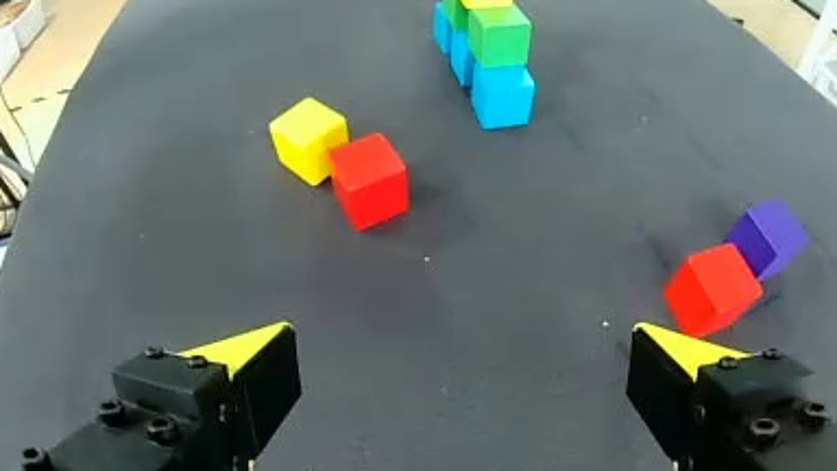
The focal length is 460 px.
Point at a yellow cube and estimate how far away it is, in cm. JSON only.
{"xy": [308, 129], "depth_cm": 22.2}
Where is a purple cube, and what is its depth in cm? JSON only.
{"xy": [768, 234], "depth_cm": 19.6}
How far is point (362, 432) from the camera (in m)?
0.15
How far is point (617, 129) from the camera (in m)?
0.28
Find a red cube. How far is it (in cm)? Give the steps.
Position in the image: (367, 168)
Endpoints: (354, 142), (386, 219)
Apparent size = √((386 - 354)² + (219 - 142)²) = 83 px
Actual size ≈ 4.0 cm
Depth = focal length × actual size / apparent size = 460 × 4.0 / 83 = 22.2 cm
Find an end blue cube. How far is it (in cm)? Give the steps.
Position in the image: (502, 92)
Endpoints: (471, 100), (532, 96)
Apparent size = √((532 - 471)² + (100 - 96)²) = 61 px
Actual size ≈ 3.6 cm
Depth = focal length × actual size / apparent size = 460 × 3.6 / 61 = 27.1 cm
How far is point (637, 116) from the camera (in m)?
0.29
